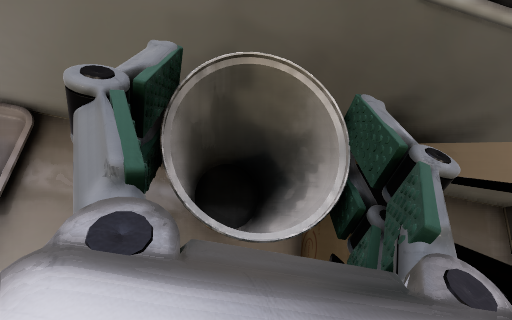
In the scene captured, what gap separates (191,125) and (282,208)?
0.238ft

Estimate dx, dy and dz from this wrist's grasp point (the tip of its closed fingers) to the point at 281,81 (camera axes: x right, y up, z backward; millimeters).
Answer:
(12, 27, -15)

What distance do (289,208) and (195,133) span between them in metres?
0.07

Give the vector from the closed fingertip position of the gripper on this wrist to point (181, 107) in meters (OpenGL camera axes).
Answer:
(-0.034, 0.010, 0.005)

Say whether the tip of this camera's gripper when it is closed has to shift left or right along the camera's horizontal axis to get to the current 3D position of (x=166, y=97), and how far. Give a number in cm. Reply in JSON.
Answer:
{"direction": "left", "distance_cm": 3.6}

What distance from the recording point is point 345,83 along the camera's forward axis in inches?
9.94

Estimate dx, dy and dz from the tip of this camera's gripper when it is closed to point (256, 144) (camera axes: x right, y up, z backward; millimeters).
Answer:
(-1, -2, -74)

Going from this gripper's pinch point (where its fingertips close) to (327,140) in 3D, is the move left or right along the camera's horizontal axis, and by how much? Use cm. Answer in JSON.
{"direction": "right", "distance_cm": 3.4}

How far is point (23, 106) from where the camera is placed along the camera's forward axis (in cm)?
38.7

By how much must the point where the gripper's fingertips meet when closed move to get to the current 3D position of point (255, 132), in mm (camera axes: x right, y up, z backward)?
(-2, 6, -62)

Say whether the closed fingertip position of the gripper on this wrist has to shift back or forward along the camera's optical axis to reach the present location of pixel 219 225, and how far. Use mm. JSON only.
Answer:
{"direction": "back", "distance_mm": 23}

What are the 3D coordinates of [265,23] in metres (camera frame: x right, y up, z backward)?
(0.007, 0.099, -0.202)

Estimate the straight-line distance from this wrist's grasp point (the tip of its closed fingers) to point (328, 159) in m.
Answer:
0.04

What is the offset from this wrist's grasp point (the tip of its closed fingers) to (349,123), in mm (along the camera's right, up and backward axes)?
(42, 4, -1)

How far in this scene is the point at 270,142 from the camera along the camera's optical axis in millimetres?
190

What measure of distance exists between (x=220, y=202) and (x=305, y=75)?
0.430 ft

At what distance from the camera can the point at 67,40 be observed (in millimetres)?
247

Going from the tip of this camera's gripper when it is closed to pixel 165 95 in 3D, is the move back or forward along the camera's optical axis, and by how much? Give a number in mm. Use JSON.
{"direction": "back", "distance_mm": 22}

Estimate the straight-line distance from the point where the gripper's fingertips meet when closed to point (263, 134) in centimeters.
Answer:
6.0

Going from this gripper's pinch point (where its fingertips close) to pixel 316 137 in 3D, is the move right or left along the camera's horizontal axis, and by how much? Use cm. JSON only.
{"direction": "right", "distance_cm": 3.1}
